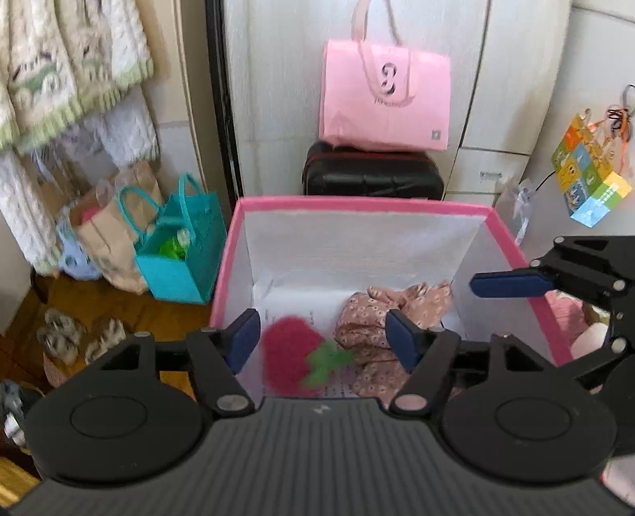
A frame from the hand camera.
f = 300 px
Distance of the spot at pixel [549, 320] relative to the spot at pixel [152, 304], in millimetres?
about 1181 mm
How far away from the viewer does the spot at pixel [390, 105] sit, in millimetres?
about 642 mm
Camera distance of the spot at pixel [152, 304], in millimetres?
about 1028 mm
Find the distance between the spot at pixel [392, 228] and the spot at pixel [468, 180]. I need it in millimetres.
about 929 mm
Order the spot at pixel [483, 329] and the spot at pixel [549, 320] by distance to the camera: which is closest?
the spot at pixel [549, 320]
